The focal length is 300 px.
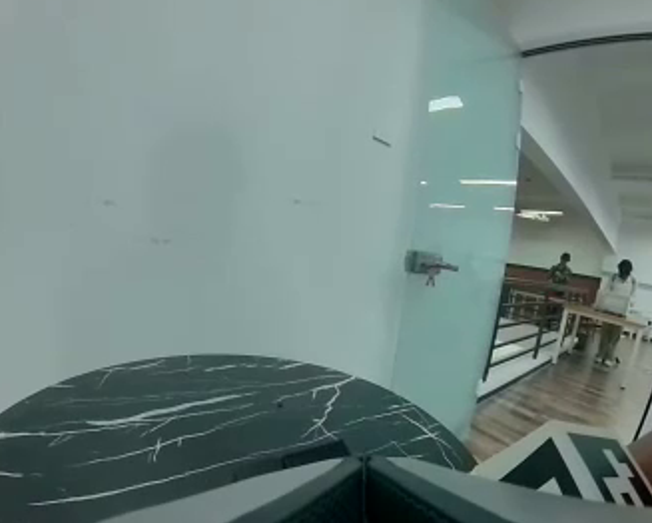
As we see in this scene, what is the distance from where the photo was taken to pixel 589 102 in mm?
2231

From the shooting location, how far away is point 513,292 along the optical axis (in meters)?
3.57

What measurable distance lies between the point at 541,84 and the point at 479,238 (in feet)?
5.96

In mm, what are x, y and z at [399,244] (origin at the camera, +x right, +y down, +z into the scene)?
(269, -67, 1092)

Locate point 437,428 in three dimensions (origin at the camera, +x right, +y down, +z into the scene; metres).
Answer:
(0.199, 0.299, 0.465)

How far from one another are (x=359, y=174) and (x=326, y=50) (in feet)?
1.33

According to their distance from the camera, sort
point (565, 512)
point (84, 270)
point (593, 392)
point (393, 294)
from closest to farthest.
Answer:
point (565, 512), point (84, 270), point (393, 294), point (593, 392)

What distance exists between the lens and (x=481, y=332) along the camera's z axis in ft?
4.68

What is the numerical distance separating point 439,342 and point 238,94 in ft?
3.85

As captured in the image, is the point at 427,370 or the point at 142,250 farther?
the point at 427,370

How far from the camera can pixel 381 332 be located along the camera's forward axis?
107.3 cm

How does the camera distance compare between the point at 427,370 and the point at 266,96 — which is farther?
the point at 427,370

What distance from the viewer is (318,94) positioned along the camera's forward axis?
0.88m

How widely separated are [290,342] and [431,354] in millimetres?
671

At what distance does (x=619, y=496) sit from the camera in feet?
0.21

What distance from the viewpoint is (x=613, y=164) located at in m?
3.20

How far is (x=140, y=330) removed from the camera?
26.26 inches

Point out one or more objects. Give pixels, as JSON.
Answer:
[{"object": "glass partition", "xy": [455, 248]}]
